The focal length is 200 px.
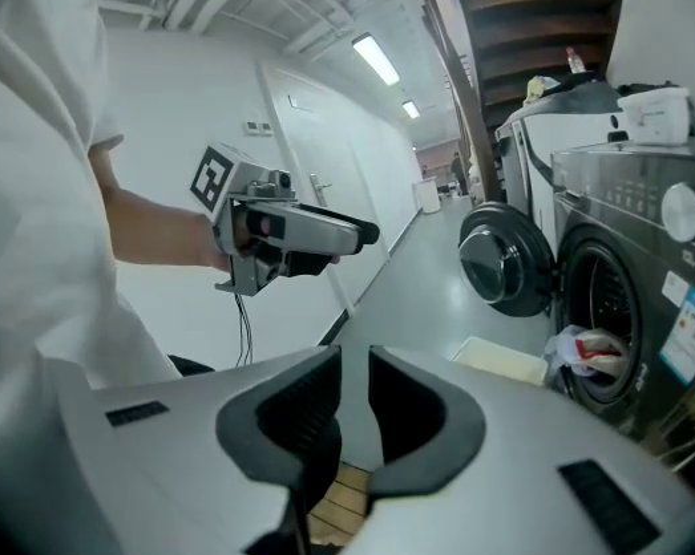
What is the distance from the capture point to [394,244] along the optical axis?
2634mm

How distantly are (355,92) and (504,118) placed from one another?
2.150 m

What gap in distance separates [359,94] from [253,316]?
3308mm

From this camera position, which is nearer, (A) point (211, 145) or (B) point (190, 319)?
(A) point (211, 145)

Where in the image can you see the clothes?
(585, 351)

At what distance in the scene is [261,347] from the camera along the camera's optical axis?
0.993m

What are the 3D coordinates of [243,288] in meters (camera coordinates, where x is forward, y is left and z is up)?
(0.203, 0.112, -0.014)

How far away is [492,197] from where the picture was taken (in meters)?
1.478

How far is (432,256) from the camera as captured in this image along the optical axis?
6.843ft

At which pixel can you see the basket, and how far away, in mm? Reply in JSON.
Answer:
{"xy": [500, 361], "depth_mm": 708}

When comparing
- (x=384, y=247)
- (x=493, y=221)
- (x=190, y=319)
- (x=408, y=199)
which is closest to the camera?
(x=493, y=221)

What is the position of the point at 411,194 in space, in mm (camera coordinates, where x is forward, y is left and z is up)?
(3752, -1327, 1710)

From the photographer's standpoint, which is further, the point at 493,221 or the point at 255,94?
the point at 255,94

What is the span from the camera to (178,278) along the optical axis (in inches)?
27.40

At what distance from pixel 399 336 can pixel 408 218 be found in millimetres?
2697

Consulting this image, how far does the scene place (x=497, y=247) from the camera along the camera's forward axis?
1.961ft

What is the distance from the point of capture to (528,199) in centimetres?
72.8

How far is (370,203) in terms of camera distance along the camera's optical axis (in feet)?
7.066

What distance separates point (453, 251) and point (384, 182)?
142.0 centimetres
